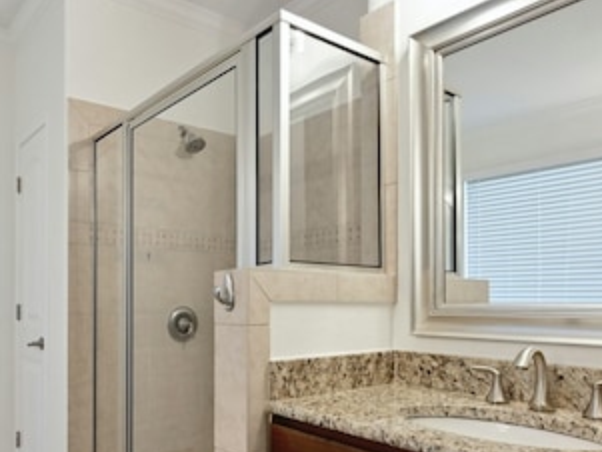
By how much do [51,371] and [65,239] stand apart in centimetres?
64

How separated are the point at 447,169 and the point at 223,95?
2.43ft

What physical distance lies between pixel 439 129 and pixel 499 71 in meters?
0.19

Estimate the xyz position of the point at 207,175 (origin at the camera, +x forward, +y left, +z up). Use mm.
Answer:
(2139, 408, 207)

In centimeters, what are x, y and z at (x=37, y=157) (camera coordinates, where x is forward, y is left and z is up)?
(250, 139, 37)

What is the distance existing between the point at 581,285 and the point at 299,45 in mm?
956

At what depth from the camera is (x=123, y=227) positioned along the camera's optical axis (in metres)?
2.22

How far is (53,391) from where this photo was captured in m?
2.14

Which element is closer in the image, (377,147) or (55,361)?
(377,147)

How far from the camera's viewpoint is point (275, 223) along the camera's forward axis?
1465 mm

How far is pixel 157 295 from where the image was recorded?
2.20 metres

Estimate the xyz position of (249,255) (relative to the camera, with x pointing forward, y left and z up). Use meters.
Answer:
(1.52, 0.17, -0.09)

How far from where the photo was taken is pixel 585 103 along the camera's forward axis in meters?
1.47

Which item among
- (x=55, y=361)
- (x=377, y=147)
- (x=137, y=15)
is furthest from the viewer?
(x=137, y=15)

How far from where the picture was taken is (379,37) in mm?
1841

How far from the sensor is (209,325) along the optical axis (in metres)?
2.24

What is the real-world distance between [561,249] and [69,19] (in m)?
2.14

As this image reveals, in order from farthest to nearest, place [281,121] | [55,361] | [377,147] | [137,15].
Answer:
[137,15] > [55,361] > [377,147] > [281,121]

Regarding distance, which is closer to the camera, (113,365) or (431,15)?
(431,15)

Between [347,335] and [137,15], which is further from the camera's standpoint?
[137,15]

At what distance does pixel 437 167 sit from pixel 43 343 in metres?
1.87

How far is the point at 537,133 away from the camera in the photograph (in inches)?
61.1

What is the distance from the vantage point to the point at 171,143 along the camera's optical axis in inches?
87.3
